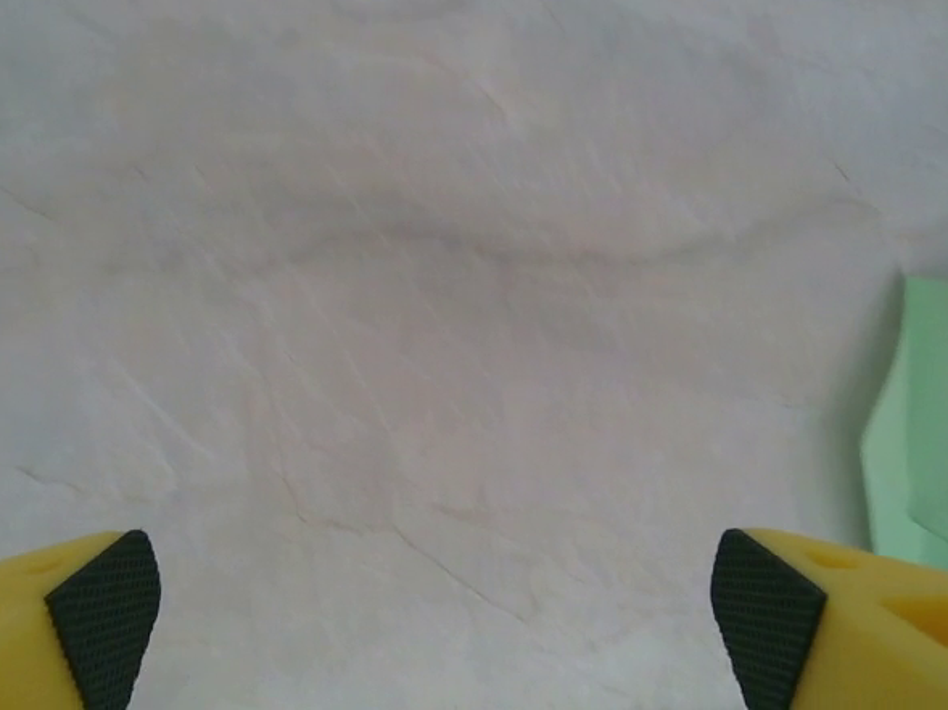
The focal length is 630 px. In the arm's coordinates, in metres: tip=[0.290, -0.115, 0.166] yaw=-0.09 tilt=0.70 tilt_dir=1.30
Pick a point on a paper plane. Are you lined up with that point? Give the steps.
Paper plane: at (913, 429)
Going straight down, the gripper lands at: (370, 512)
Gap right in the image ≈ 0.231 m
Gap up in the image ≈ 0.030 m
Image right, in the arm's axes = (cos(yaw), sin(yaw)) = (cos(-0.09), sin(-0.09)) = (0.996, -0.090)
Image up, in the arm's axes = (-sin(yaw), cos(yaw)) = (0.090, 0.996)
Move = gap right × image right + gap up × image up = 0.231 × (0.996, -0.090) + 0.030 × (0.090, 0.996) = (0.233, 0.009) m
New position = tip + move = (0.290, -0.115) + (0.233, 0.009) = (0.523, -0.106) m
Distance to move = √(0.233² + 0.009²) = 0.233 m
Lined up (within 0.02 m)? 0.233 ≥ 0.02, so no
